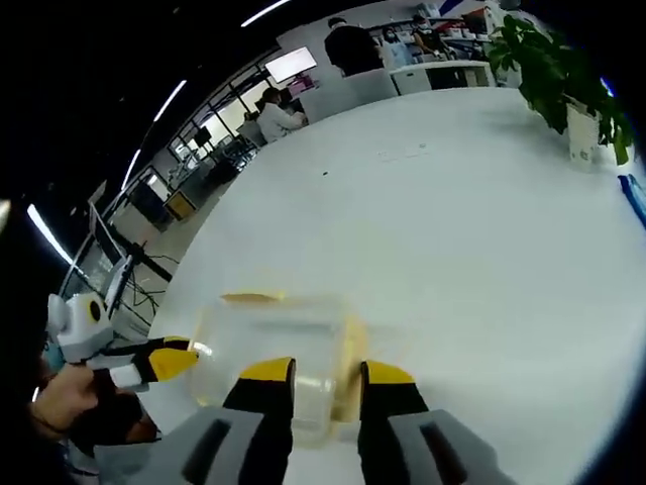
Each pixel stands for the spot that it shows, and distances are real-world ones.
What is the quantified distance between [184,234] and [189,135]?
3159mm

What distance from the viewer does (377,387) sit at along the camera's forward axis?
77 millimetres

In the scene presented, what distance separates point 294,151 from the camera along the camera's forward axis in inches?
25.36

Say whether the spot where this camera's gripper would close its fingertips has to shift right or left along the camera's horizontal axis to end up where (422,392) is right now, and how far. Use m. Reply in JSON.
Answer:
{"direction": "right", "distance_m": 0.067}

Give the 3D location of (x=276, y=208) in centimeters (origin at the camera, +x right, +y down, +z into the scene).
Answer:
(-10.2, -10.3, 42.8)

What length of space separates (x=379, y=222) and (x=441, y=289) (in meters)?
0.124

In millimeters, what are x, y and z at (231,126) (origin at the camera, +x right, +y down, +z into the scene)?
(-2315, -3251, 4159)

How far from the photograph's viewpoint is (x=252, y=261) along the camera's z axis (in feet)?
1.150

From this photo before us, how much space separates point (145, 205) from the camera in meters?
3.984

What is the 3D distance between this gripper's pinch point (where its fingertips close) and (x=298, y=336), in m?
0.074

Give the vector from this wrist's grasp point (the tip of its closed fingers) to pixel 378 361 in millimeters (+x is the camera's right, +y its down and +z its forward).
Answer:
(36, 36, 41)

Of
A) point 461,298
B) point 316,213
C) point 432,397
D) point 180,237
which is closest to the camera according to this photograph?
point 432,397

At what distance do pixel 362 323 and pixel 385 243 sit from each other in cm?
10.0

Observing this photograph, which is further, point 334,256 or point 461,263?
point 334,256

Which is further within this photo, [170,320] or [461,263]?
[170,320]

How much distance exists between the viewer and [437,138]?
333mm

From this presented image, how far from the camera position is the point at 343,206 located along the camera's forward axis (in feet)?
1.060

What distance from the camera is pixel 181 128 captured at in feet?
12.874

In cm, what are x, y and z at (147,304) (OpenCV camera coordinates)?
(-258.5, 68.4, 223.9)

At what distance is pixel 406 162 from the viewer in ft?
1.068

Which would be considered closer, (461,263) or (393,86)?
(461,263)

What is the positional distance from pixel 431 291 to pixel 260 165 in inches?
29.83

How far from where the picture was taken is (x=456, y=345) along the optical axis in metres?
0.143

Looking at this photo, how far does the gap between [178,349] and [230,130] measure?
5645mm

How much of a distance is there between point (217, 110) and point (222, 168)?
177.2cm

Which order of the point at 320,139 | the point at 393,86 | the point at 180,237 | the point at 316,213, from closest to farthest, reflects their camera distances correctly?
the point at 316,213
the point at 320,139
the point at 393,86
the point at 180,237

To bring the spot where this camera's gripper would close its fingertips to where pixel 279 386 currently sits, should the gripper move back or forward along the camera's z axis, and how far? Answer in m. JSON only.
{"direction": "back", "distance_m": 0.052}
